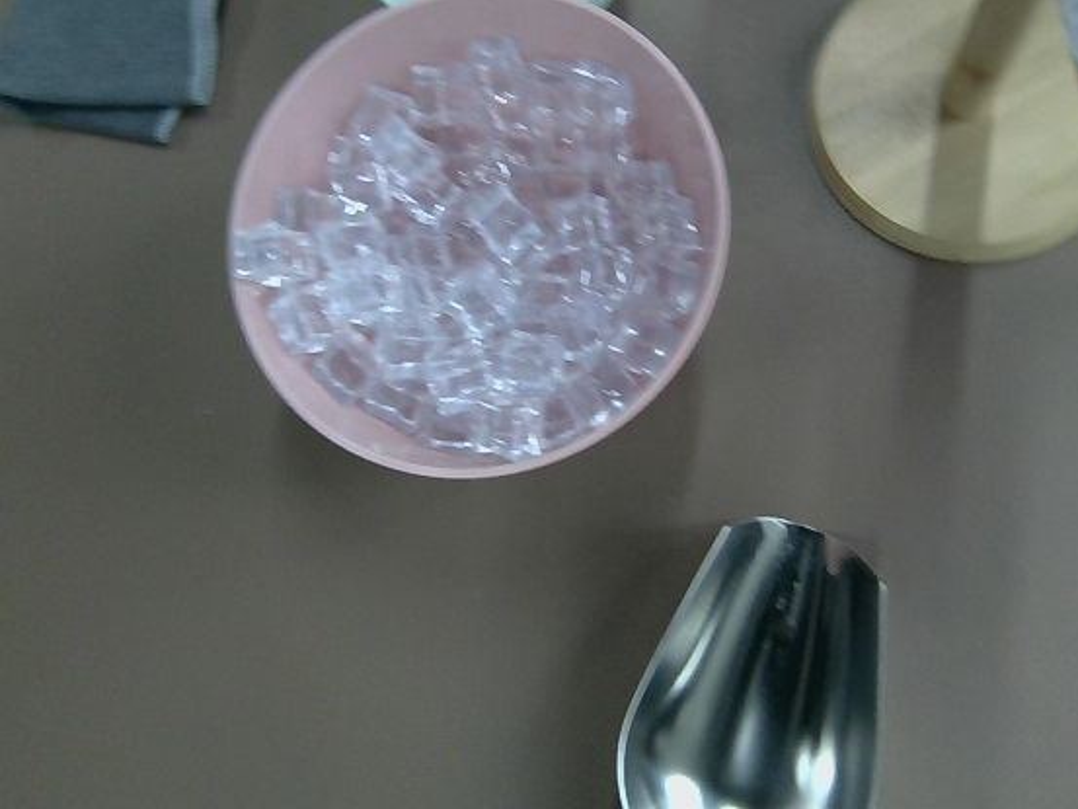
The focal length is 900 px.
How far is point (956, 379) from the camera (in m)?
0.407
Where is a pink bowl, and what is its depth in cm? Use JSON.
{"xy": [712, 264], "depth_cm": 33.0}
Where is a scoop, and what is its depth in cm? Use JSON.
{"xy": [761, 673], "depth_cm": 34.6}
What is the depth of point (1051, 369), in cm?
40.3
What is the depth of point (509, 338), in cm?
37.8
